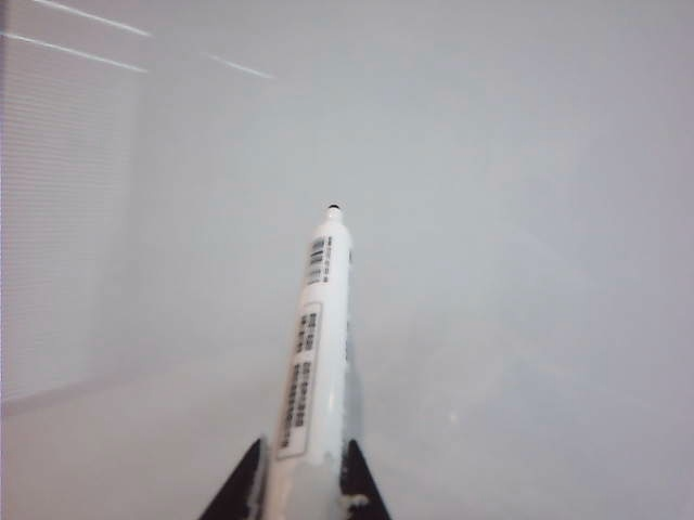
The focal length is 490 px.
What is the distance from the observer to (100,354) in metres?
0.424

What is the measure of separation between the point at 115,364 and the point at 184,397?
0.083 m

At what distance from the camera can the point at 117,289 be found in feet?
1.343

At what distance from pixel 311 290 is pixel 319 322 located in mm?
14

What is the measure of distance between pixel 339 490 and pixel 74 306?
1.396ft

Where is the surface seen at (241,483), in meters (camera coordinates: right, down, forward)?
(-0.019, 0.038, 0.083)

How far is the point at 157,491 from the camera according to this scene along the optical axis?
38.6 centimetres

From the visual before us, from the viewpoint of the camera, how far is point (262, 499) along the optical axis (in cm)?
8.1

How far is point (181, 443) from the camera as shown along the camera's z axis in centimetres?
37.2

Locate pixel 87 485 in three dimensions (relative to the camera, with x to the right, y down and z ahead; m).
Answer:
(-0.237, 0.203, 0.441)

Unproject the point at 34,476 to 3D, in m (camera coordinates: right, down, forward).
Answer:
(-0.305, 0.208, 0.470)

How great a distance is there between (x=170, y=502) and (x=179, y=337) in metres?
0.125

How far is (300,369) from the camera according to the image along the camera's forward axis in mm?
111

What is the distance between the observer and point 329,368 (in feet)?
0.364

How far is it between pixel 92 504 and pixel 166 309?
0.667 feet

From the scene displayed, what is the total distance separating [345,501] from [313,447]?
0.015 m

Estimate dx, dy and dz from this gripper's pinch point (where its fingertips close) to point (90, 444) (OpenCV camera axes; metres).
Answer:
(-0.223, 0.127, 0.341)

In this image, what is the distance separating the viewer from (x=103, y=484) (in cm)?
42.9

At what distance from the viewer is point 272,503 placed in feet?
0.266
